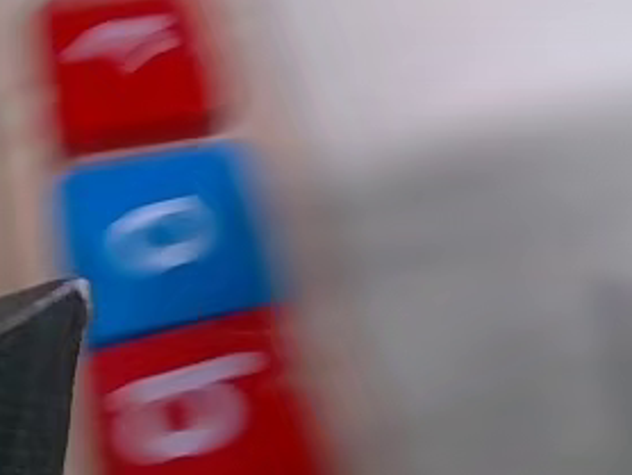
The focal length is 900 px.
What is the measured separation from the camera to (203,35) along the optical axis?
6.55 inches

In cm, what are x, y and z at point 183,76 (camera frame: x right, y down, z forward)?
(-2.4, -2.9, 16.0)

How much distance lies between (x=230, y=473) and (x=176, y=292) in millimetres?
28

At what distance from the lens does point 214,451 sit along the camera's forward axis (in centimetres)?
12.6

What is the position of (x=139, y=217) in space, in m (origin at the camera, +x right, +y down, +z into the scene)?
(-0.028, -0.003, 0.140)

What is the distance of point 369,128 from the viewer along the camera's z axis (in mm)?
167

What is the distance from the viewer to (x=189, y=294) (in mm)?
135

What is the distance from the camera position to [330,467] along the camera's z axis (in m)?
0.134

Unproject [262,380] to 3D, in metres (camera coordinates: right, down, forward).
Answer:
(-0.008, 0.021, 0.132)

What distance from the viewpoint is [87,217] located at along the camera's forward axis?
139 mm

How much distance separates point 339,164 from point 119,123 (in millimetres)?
40

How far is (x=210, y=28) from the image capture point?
16.9cm

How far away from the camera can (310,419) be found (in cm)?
13.6

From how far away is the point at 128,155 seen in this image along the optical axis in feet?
0.503
